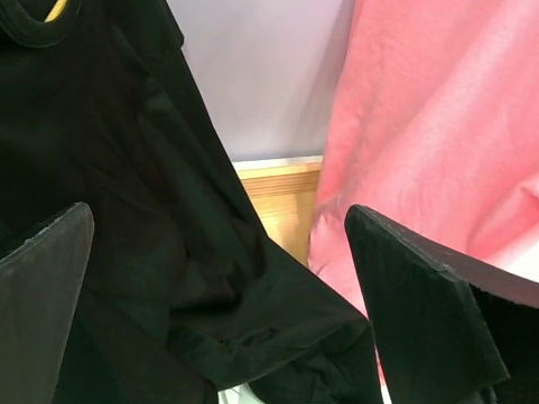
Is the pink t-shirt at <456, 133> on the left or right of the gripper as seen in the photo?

right

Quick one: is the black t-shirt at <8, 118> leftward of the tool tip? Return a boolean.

true

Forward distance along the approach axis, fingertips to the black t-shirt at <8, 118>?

approx. 55 mm

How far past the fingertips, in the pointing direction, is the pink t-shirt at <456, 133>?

approx. 179 mm

